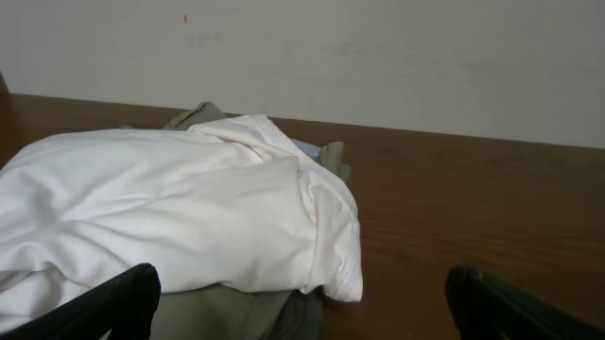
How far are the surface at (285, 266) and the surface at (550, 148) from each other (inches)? 27.2 inches
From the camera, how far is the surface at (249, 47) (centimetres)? 54.8 centimetres
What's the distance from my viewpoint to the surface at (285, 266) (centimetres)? 20.2 centimetres
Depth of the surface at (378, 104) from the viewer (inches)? 23.8 inches
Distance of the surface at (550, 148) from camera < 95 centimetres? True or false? True
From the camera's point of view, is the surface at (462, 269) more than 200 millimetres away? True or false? False
